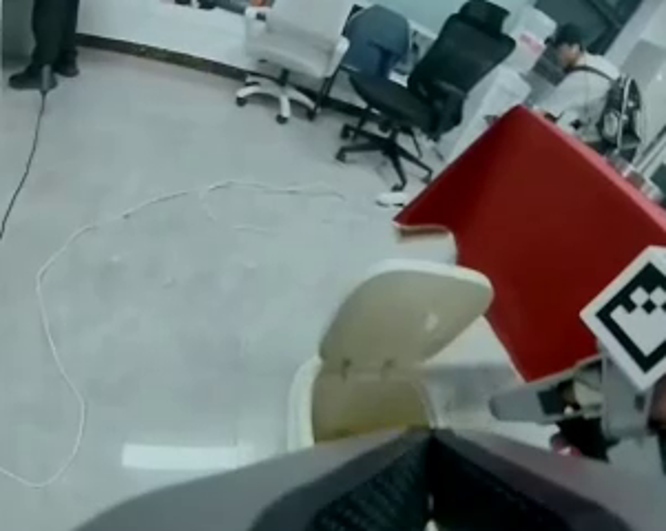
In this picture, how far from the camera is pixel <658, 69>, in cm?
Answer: Close to 168.3 centimeters.
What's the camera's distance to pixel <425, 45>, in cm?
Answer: Approximately 236.4 centimeters.
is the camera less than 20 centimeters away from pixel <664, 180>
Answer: no
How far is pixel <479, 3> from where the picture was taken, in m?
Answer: About 1.468 meters.
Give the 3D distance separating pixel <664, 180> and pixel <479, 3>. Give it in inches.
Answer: The distance is about 64.3 inches.
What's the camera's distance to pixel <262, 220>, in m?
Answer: It's about 1.263 meters away.
